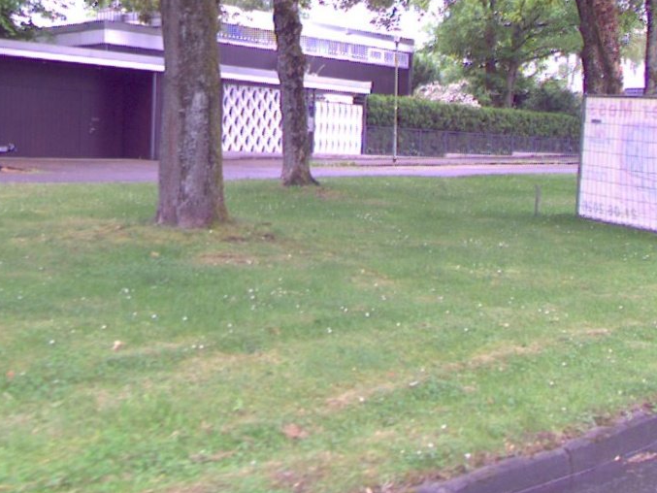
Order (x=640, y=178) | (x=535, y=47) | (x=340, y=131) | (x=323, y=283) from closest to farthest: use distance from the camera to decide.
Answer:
(x=323, y=283)
(x=640, y=178)
(x=340, y=131)
(x=535, y=47)

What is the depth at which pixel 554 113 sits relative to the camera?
5328 centimetres

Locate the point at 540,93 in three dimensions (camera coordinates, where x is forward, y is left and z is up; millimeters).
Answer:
(58666, -12337, 8788)

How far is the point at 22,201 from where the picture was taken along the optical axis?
40.9 feet

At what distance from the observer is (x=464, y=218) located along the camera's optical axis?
43.7 feet

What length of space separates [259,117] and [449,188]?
18271 mm

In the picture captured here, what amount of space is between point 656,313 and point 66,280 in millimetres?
4694

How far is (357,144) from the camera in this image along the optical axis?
133ft

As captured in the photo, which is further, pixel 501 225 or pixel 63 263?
pixel 501 225

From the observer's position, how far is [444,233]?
1208 centimetres

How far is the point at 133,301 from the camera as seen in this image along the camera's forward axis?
7.06 meters

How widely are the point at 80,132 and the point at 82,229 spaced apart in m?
22.8

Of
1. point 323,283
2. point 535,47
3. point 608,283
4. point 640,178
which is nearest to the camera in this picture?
point 323,283

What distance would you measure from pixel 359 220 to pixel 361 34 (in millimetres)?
38210

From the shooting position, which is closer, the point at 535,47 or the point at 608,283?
the point at 608,283

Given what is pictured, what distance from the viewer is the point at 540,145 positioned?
172ft

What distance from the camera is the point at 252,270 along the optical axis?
27.4ft

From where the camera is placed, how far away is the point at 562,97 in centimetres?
5646

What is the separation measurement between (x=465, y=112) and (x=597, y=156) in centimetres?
3224

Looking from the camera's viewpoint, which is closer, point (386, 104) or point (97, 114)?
point (97, 114)

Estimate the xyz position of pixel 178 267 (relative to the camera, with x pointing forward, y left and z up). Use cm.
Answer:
(840, 132, -18)

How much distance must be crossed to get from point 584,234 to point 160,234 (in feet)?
18.8

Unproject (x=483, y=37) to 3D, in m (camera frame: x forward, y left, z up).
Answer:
(53.00, -8.31, 10.96)
